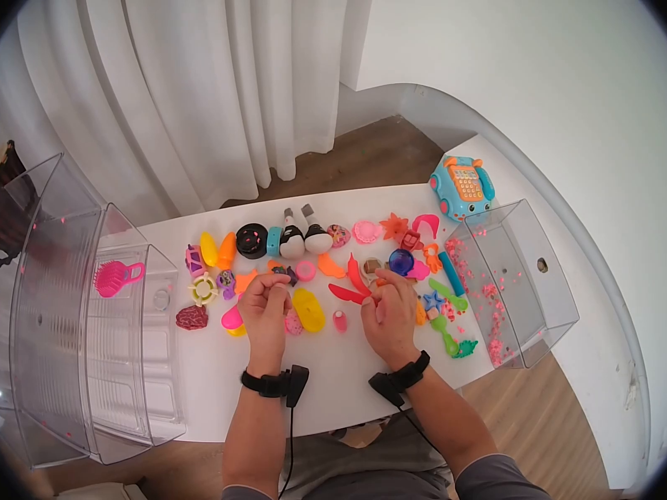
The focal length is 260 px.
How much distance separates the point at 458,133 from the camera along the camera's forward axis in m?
1.424

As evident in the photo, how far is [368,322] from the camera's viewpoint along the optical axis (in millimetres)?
384

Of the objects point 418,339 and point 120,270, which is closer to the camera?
point 120,270

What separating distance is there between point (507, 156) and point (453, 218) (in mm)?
1027

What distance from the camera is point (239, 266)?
47.3cm

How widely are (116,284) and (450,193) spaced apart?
27.04 inches

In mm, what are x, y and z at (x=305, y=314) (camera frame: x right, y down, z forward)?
(-49, 113, 438)

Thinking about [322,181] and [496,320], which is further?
[322,181]

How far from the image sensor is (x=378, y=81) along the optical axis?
100.1 cm

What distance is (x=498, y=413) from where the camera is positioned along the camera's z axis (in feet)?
2.891

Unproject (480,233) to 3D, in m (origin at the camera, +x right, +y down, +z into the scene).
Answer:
(0.357, -0.040, 0.551)

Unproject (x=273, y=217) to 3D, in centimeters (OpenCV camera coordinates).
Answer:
(-12.3, -6.5, 51.1)

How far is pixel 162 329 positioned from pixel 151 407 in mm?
166

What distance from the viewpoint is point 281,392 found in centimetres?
34.8

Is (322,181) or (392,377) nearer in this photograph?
(392,377)

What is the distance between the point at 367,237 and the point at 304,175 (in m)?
0.934

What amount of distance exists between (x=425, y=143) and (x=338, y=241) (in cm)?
147.6

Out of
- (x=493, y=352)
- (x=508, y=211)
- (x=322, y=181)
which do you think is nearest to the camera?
(x=493, y=352)

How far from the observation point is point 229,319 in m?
0.420

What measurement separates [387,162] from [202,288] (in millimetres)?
1335

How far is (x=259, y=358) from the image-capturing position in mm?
330

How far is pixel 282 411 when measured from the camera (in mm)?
346

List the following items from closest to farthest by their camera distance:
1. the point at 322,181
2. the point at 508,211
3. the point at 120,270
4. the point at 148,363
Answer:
the point at 120,270, the point at 148,363, the point at 508,211, the point at 322,181
